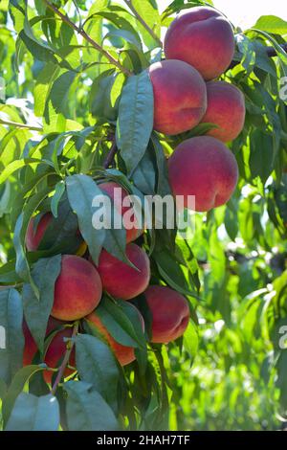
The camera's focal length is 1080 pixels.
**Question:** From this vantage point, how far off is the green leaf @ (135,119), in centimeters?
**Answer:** roughly 106.6cm

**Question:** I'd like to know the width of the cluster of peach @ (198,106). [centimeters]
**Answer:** roughly 9.5cm

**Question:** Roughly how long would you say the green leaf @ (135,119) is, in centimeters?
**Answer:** roughly 9.7cm

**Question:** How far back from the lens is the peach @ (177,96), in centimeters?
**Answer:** roughly 109.7cm

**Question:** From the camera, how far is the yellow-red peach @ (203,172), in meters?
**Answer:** roughly 1.112m

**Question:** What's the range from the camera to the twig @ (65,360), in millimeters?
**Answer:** roughly 1012mm

